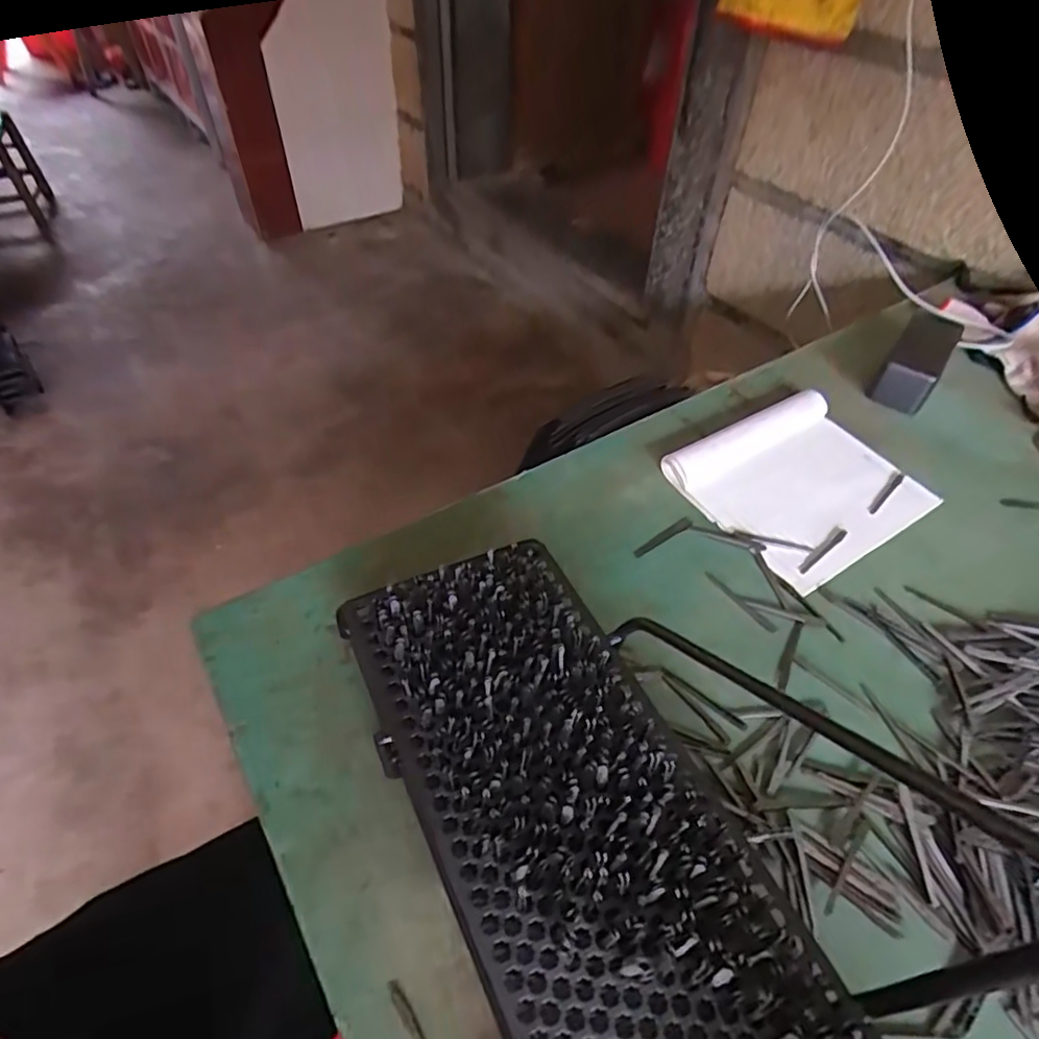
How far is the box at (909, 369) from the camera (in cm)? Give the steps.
Edge pixels: (941, 317), (889, 408)
Physical size ≈ 11.3 cm
Apparent size = sqrt((941 - 889)^2 + (408 - 317)^2) = 105 px
Focal length ≈ 630 px
Depth = focal length * physical size / apparent size = 630 * 11.3 / 105 = 67.8 cm
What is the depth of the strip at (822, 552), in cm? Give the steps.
Edge pixels: (844, 528), (799, 572)
Physical size ≈ 5.3 cm
Apparent size = sqrt((844 - 799)^2 + (572 - 528)^2) = 63 px
Depth = focal length * physical size / apparent size = 630 * 5.3 / 63 = 53.0 cm
